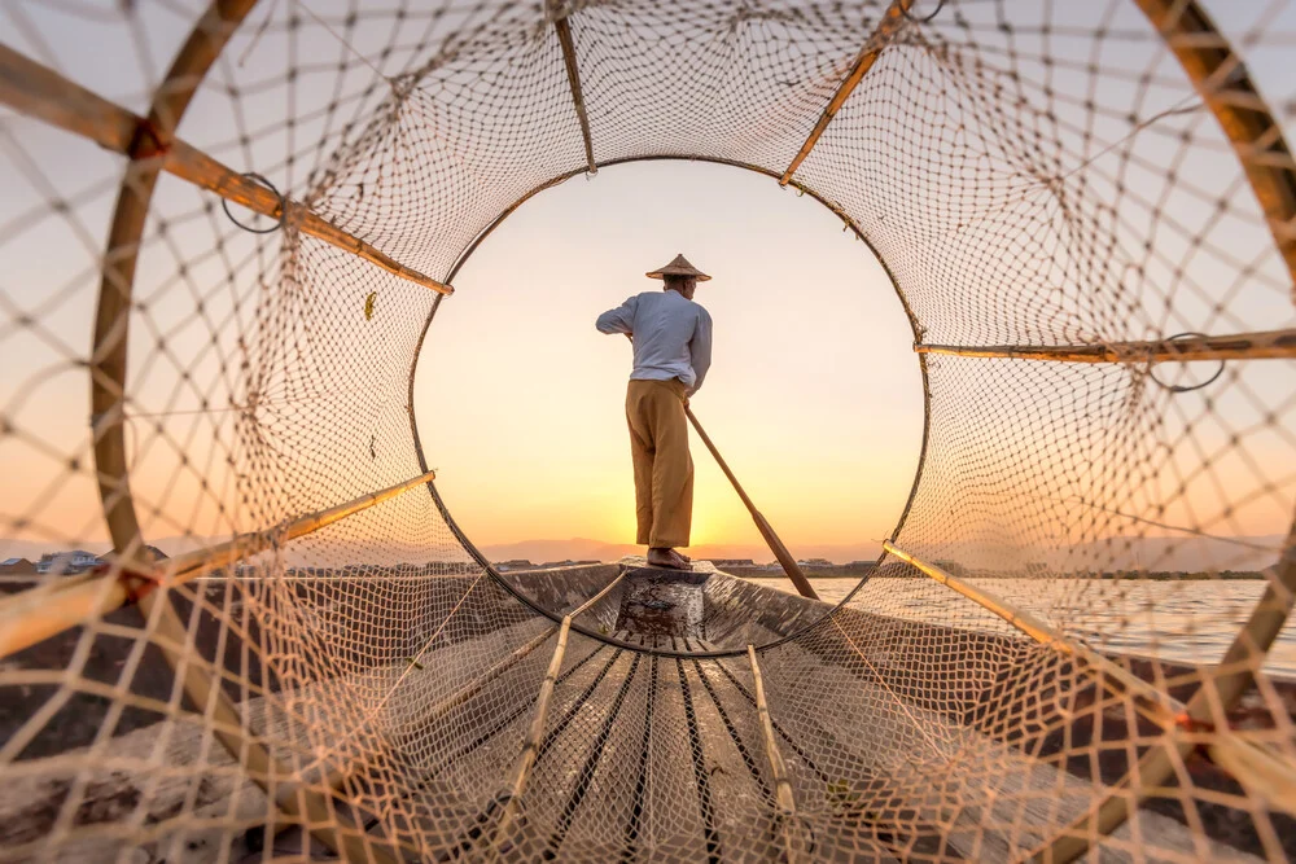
Is the fisherman at less than 8m from the camera?
Yes.
Which is further into the scene, the point at <206, 666> or the khaki trousers?
khaki trousers
How far is the white long-sleeved shirt from me, looking through this camera? Give it in meters. Digits only.
3.92
How far is the white long-sleeved shirt @ <664, 337> away from the khaki trousers @ <661, 461>? Give it in meters. Digits only.
0.65
How far into the scene is the wooden paddle @ <754, 512>, counting from the camera? Give it in meters. Digits only.
4.50
distance from camera to the point at <140, 727>? Give it in meters. Digits only.
1.86
